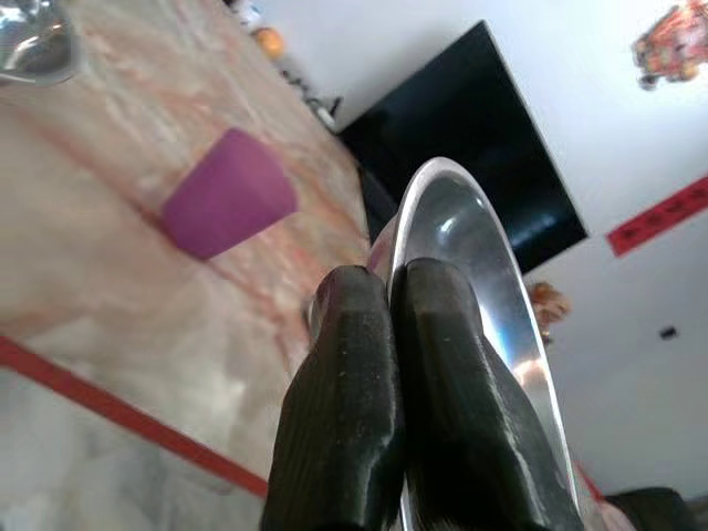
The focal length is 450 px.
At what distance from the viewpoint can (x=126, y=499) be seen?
0.190 meters

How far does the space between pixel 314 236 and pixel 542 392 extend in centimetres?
37.8

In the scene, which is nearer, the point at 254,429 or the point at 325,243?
the point at 254,429

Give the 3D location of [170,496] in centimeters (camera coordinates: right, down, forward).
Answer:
(-9.0, 10.7, 20.9)

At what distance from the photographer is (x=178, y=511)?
8.22 inches

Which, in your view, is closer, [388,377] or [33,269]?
[388,377]

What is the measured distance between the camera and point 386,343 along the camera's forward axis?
68 millimetres

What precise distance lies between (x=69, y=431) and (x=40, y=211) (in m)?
0.109

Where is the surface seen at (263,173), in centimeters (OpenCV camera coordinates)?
(-6.6, -6.6, 30.2)

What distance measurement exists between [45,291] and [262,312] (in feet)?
0.543

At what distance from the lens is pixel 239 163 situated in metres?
0.291

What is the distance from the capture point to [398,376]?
0.065 m

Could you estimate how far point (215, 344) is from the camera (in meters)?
0.276

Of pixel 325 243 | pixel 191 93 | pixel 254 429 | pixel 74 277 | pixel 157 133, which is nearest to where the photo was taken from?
pixel 74 277

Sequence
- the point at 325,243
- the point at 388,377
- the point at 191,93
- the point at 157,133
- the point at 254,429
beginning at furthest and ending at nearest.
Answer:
the point at 325,243 → the point at 191,93 → the point at 157,133 → the point at 254,429 → the point at 388,377

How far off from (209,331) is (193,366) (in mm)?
35

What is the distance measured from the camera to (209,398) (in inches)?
9.63

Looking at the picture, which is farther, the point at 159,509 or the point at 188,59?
the point at 188,59

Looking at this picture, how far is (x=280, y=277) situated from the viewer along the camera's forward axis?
0.408 metres

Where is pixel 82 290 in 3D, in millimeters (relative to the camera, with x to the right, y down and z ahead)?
(-135, 10, 213)

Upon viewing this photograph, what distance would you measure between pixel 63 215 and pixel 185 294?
80 millimetres

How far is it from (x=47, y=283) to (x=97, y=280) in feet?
0.092

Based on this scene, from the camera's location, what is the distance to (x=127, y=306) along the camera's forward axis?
23.2 cm
